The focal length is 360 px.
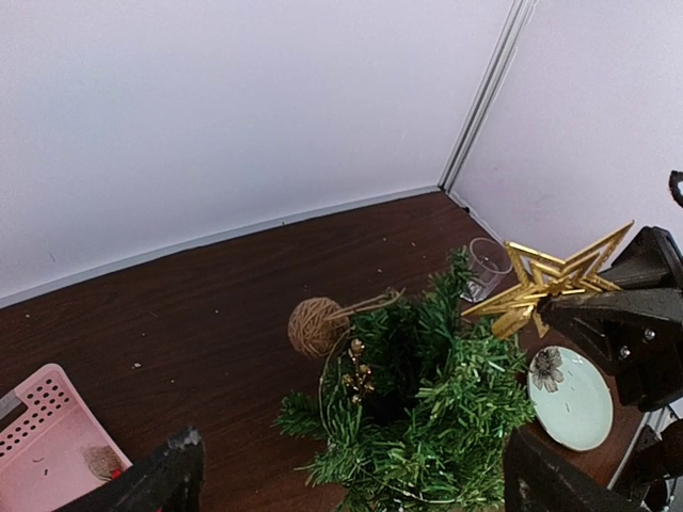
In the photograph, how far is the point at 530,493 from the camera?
0.074 metres

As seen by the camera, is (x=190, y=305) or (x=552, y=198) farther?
(x=552, y=198)

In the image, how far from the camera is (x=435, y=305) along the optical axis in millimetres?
229

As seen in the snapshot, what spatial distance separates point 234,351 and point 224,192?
267 mm

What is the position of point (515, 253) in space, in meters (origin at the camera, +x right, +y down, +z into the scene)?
(0.068, -0.006, 0.137)

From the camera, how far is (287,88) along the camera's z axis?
1.616 feet

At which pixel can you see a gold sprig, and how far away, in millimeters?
[360, 368], 241 millimeters

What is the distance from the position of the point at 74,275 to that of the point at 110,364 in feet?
0.620

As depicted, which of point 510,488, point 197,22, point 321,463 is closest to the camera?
point 510,488

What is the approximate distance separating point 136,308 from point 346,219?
417 millimetres

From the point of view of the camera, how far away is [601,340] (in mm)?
166

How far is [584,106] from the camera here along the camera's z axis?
1.829 feet

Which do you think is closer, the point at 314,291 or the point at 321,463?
the point at 321,463

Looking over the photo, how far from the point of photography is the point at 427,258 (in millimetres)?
672

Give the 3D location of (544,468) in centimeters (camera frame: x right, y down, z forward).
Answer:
(4.6, 4.8, 6.8)

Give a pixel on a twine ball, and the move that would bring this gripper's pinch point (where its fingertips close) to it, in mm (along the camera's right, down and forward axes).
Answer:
(315,328), offset (-30, -2, 200)

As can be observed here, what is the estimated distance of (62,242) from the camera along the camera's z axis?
0.427 metres

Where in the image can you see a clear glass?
(490,264)

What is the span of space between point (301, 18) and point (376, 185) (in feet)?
1.353

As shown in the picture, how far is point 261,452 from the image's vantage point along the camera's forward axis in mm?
369
